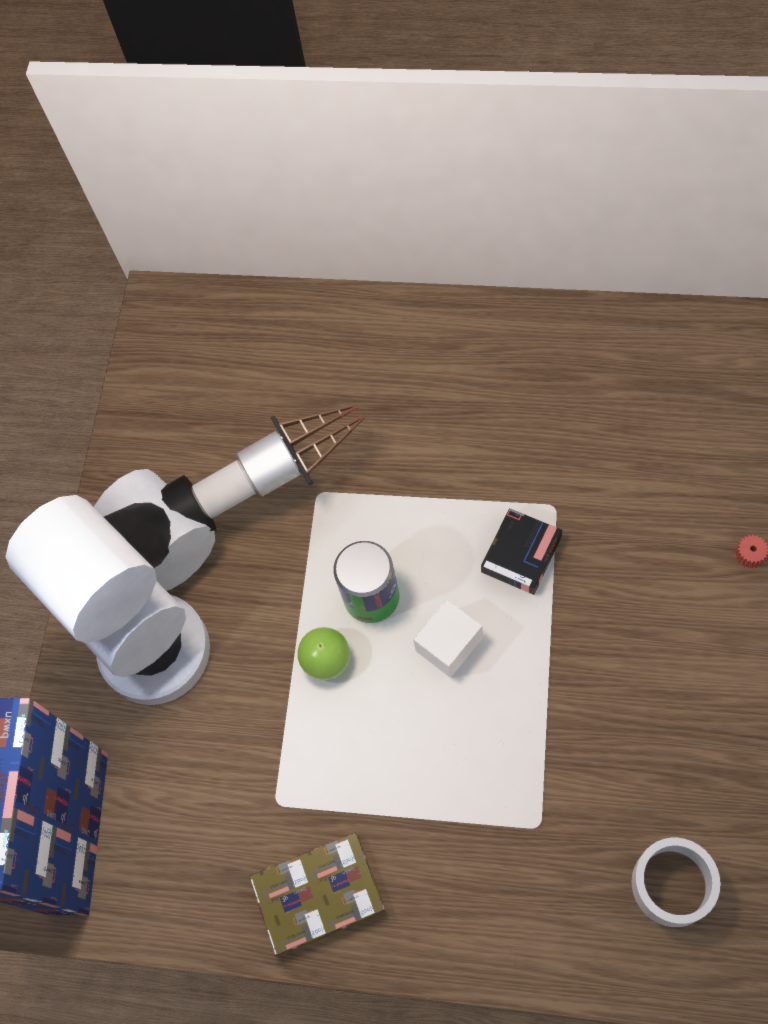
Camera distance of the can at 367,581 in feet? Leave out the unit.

4.8

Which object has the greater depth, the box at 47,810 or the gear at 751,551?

gear

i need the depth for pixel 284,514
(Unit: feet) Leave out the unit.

5.3

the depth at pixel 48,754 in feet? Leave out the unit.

4.3

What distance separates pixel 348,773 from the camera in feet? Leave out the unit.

4.8

